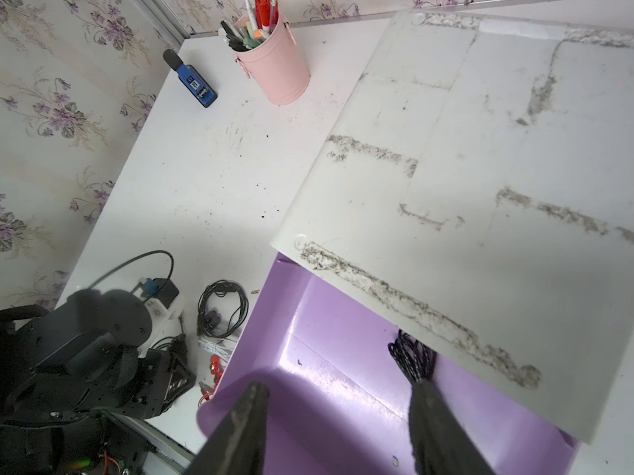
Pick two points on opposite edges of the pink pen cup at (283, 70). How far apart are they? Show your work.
Actual size ≈ 10.5 cm
Edge pixels: (262, 43), (301, 93)
Apparent size = √((301 - 262)² + (93 - 43)²) = 63 px
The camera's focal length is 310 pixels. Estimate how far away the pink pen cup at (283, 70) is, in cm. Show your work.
Distance = focal length · actual size / apparent size = 310 · 10.5 / 63 = 51.7 cm
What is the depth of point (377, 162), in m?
0.195
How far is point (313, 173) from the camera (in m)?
0.211
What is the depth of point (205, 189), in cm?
56.7
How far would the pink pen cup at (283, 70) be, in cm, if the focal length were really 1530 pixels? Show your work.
Distance = focal length · actual size / apparent size = 1530 · 10.5 / 63 = 255.0 cm
